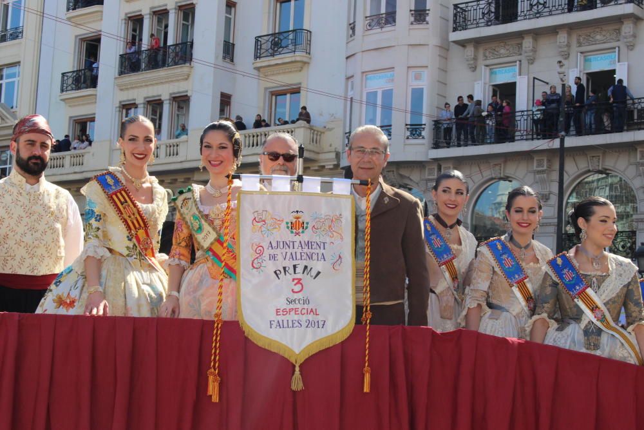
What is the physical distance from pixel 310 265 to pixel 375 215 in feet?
2.09

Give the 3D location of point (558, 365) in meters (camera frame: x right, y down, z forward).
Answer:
(1.28, 0.82, 4.75)

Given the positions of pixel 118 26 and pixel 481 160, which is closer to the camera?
pixel 481 160

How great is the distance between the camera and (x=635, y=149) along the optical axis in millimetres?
19812

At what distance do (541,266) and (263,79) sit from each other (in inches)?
773

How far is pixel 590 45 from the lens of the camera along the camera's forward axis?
20.6 metres

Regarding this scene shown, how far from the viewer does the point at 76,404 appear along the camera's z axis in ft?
15.0

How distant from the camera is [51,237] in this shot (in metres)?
6.37

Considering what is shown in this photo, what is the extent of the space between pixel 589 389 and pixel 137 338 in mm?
2435

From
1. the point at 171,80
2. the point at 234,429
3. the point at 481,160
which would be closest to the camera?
the point at 234,429

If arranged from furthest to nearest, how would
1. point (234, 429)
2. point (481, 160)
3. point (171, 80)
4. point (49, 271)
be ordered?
point (171, 80) > point (481, 160) > point (49, 271) > point (234, 429)

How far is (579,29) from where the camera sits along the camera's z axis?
2073 centimetres

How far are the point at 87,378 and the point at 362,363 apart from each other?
1438 mm

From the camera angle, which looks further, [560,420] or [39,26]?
[39,26]

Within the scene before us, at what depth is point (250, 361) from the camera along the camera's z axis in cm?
460

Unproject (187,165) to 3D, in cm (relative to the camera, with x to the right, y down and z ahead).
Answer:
(-388, -143, 2534)

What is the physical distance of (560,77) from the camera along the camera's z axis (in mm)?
19328

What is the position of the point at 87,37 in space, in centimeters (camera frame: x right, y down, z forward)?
(-794, -599, 2969)

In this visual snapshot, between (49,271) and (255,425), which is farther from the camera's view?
(49,271)

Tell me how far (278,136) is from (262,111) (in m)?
19.8

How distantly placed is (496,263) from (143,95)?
22.4 meters

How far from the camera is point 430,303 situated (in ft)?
22.2

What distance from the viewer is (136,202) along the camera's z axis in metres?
5.75
